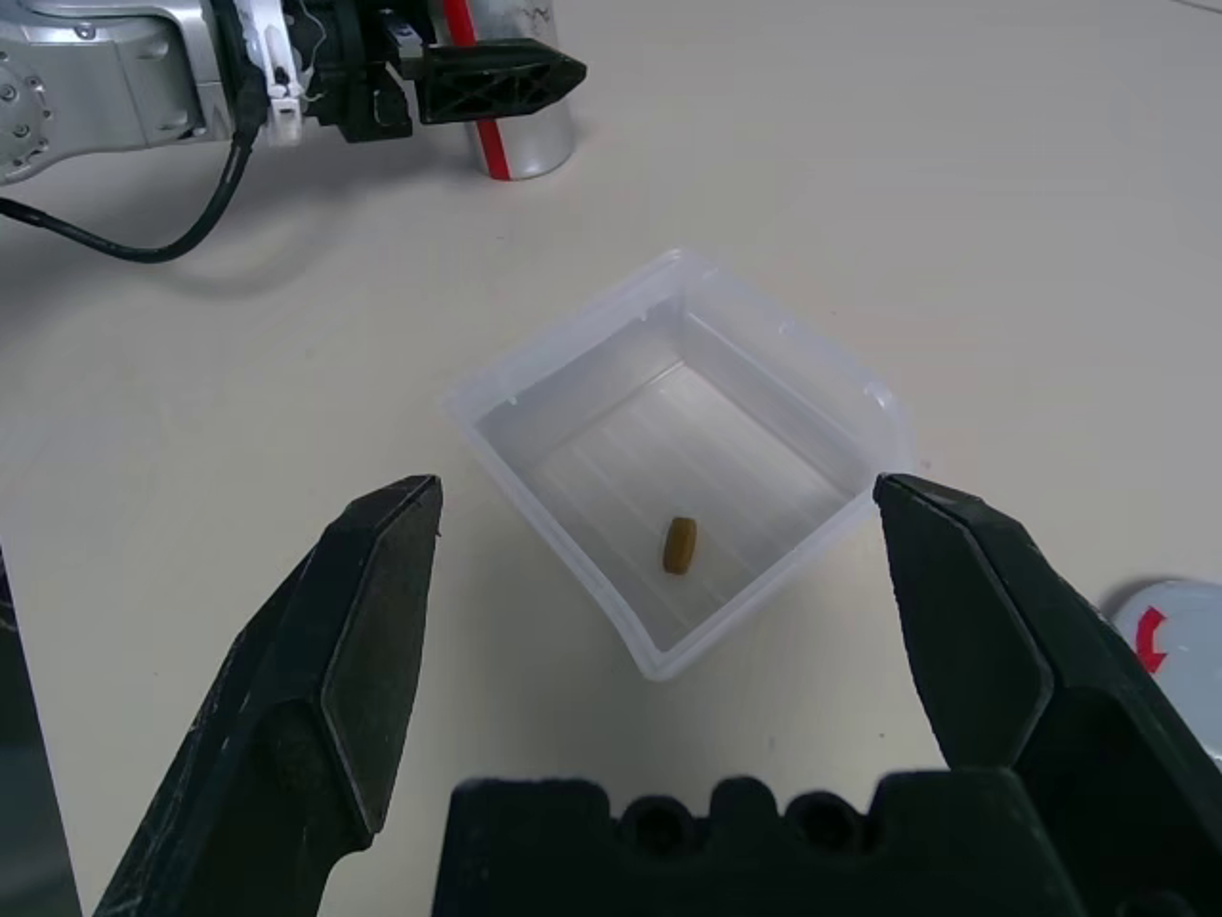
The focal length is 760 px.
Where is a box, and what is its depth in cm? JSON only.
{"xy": [673, 480], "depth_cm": 27.7}
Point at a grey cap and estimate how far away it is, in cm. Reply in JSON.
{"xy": [1169, 633], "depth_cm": 22.1}
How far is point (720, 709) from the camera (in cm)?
22.7
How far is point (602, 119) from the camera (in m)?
0.445
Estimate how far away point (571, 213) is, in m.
0.392
